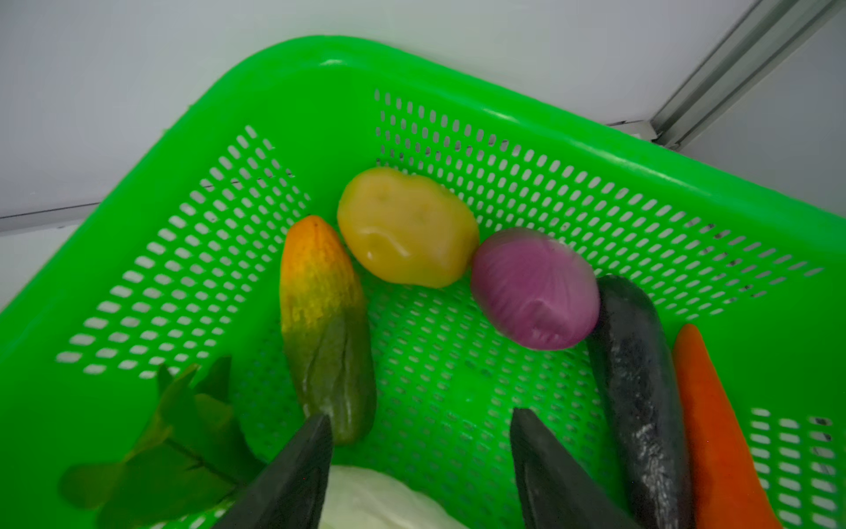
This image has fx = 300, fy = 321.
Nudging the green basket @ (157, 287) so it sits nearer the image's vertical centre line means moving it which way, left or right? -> right
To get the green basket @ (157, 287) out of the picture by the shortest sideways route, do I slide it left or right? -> left
